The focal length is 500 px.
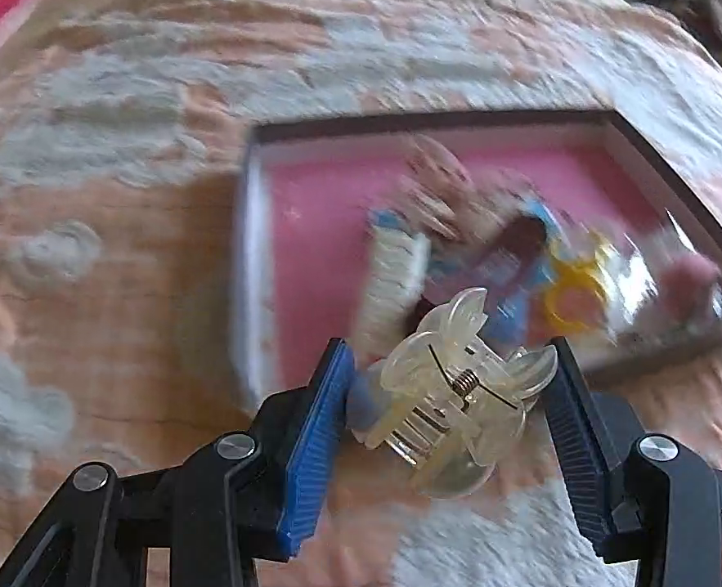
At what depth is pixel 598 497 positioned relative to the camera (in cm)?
7.0

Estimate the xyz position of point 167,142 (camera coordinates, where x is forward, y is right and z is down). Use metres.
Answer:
(0.386, -0.165, -0.119)

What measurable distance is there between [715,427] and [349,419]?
238mm

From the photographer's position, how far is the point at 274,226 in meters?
0.328

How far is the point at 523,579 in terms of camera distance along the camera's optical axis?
0.193 m

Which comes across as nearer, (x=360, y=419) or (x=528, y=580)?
(x=360, y=419)

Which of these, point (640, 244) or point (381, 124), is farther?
point (381, 124)

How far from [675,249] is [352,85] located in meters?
0.322

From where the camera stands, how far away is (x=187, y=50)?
49.2 cm

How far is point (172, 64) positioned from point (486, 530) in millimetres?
507

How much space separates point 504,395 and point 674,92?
22.37 inches

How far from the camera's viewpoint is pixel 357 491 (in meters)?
0.219

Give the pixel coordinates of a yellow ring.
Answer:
[576, 279]

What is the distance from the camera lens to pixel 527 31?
0.569 metres

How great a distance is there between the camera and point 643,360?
0.230 m

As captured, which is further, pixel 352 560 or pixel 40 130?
pixel 40 130

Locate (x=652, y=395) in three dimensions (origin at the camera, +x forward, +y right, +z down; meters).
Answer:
(0.246, 0.160, 0.062)

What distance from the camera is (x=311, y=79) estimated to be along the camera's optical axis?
45.0 centimetres

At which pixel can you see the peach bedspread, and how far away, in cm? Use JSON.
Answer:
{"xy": [38, 283], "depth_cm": 29.0}
